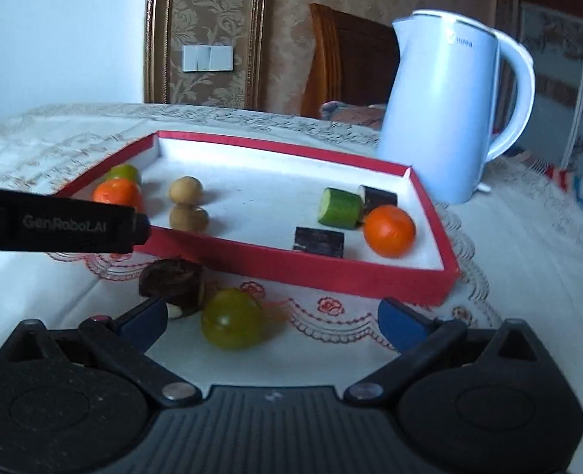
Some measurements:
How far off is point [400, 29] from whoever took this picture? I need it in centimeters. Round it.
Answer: 32 cm
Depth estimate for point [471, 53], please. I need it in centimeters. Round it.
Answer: 28 cm
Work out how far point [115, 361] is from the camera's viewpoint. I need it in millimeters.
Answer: 63 mm
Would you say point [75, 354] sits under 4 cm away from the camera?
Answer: nope
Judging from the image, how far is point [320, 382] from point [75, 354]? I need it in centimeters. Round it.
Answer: 12 cm
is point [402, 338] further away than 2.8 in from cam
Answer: yep
